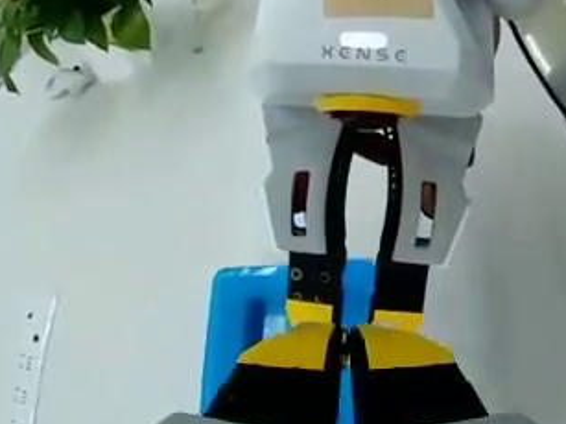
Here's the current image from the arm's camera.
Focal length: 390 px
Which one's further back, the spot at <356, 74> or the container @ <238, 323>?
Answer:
the container @ <238, 323>
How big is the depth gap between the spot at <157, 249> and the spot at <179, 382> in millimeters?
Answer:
83 mm
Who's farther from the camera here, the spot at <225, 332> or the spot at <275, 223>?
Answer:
the spot at <225, 332>
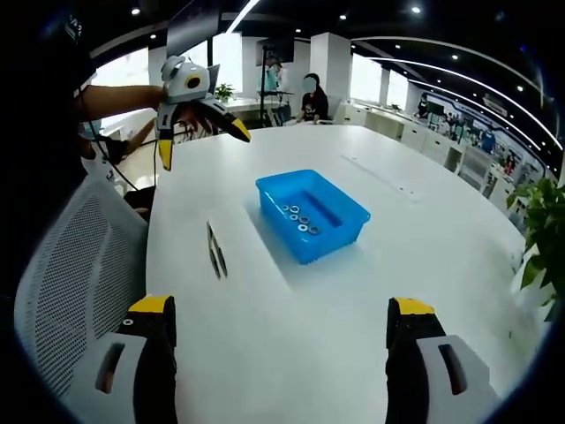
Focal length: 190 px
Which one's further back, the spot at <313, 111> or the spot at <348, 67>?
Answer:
the spot at <348, 67>
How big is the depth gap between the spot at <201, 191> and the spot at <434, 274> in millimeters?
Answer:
164 mm
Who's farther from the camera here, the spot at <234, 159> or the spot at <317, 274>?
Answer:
the spot at <234, 159>
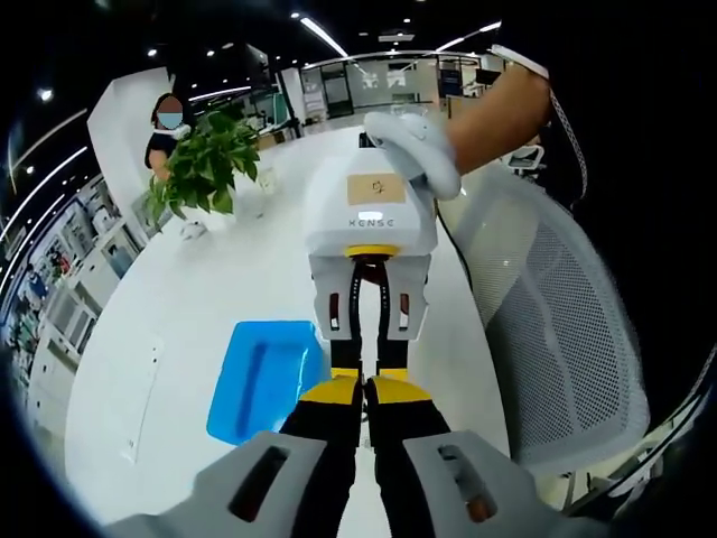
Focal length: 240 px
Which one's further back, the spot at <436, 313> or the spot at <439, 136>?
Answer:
the spot at <436, 313>
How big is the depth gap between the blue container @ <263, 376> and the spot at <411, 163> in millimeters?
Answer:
179 mm
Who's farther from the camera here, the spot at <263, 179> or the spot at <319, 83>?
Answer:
the spot at <319, 83>
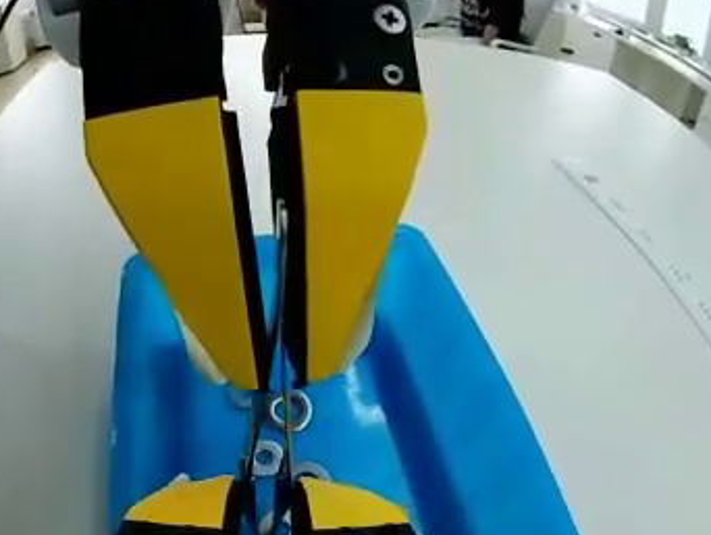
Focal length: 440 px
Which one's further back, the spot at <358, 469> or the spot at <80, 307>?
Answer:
the spot at <80, 307>
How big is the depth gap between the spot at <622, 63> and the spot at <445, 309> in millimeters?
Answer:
2153 mm
